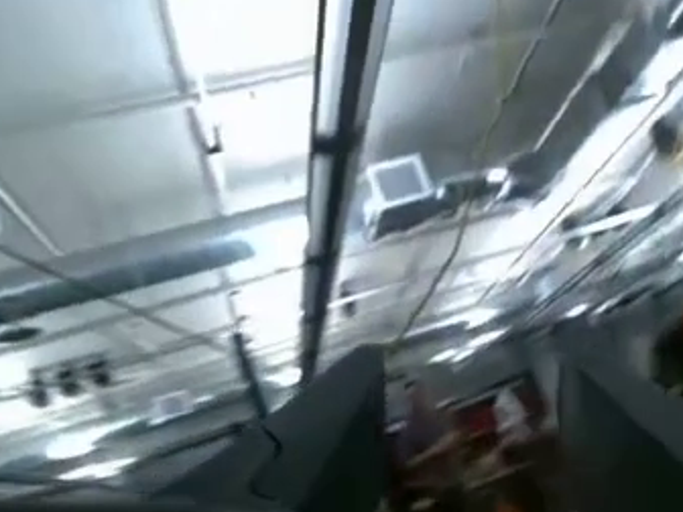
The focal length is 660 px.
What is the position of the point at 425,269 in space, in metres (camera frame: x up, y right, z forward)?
(-0.083, 0.536, 4.090)

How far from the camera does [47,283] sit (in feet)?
10.279

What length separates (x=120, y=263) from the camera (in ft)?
10.531

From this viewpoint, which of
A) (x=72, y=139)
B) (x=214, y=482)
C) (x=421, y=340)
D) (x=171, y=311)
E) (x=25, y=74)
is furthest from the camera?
(x=421, y=340)

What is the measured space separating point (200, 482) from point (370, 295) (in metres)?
4.188

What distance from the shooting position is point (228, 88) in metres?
2.346

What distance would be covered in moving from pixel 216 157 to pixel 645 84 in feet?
6.254

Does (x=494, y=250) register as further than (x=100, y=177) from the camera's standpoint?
Yes

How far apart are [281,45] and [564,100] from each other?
4.586ft

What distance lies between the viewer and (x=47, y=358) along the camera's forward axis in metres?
3.797

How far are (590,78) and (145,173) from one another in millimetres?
1924

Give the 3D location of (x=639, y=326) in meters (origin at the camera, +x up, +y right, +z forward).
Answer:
(-0.498, 2.114, 4.456)

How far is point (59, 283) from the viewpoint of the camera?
3147mm

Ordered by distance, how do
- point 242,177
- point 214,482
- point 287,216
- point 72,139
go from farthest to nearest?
point 287,216, point 242,177, point 72,139, point 214,482

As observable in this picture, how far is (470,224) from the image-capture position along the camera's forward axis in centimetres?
373.4

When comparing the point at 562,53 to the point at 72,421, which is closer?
the point at 562,53

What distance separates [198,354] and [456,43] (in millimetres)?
2657

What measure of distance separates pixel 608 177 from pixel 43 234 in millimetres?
2823

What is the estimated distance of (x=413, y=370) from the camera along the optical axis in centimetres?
446.2

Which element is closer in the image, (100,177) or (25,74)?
(25,74)

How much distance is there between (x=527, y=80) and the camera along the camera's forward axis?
2.722 meters

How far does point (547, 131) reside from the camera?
309.3 centimetres

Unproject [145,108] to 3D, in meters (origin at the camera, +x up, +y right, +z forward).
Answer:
(0.510, -0.670, 2.361)
